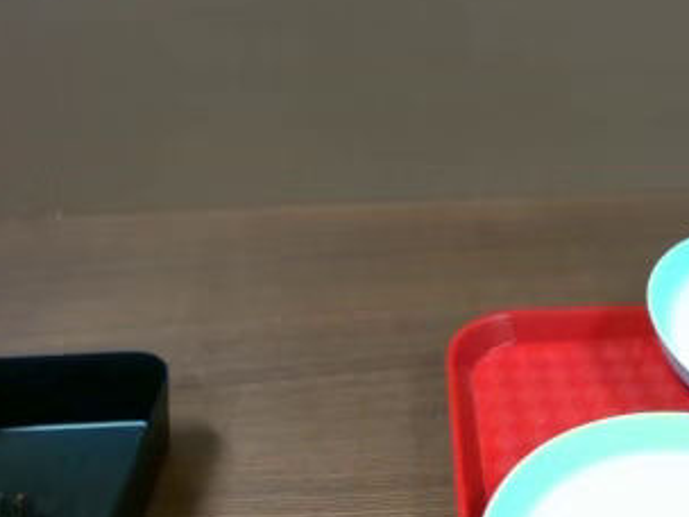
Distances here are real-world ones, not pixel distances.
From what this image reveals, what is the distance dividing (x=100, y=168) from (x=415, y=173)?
25.1 cm

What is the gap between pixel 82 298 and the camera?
1.696 ft

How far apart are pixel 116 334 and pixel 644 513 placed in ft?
1.065

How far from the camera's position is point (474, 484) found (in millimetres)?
328

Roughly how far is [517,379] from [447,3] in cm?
29.3

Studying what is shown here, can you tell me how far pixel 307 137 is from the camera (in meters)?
0.593

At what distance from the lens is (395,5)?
1.781ft

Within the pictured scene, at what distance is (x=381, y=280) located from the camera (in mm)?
508

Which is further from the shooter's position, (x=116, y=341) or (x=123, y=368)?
(x=116, y=341)

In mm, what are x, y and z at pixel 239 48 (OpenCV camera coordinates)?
(-76, -155, 562)

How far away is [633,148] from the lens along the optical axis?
0.587m

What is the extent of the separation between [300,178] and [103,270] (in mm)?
167

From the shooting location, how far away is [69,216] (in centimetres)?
63.4

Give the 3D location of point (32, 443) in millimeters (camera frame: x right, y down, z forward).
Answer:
(-154, 92, 381)

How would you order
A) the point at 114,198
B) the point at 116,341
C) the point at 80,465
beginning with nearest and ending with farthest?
the point at 80,465
the point at 116,341
the point at 114,198

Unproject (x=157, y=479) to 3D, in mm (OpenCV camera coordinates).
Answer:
(-86, 103, 350)

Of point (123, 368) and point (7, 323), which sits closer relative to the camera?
point (123, 368)

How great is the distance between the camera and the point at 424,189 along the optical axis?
2.003ft

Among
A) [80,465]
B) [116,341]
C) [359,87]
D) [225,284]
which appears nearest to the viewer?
[80,465]

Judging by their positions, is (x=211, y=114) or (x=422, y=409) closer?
(x=422, y=409)

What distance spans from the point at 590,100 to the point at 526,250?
0.140 m

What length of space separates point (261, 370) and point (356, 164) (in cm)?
23.3

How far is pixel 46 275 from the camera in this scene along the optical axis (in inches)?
21.59
